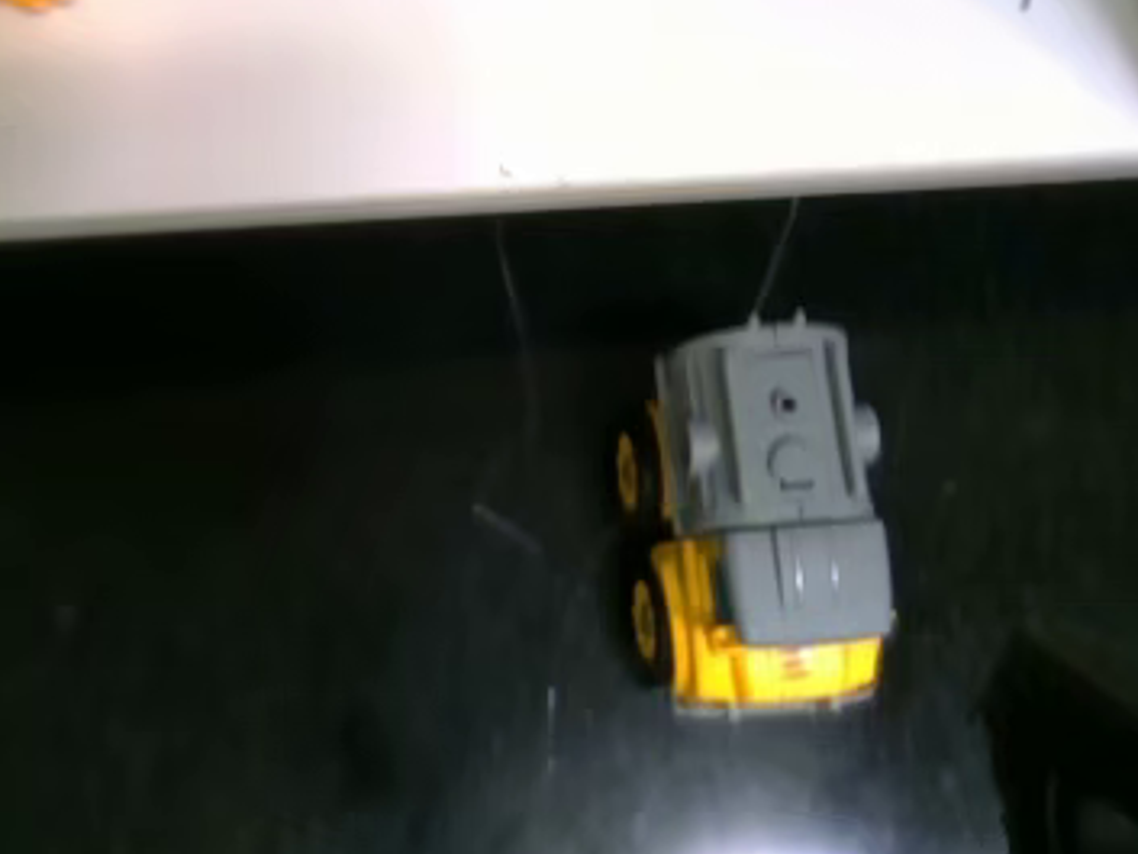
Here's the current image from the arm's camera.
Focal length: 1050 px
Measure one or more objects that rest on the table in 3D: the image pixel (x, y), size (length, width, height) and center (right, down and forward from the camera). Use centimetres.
1. yellow gray toy truck: [759, 565], [9.2, 5.0, 7.0], [4.4, 2.6, 28.9] cm

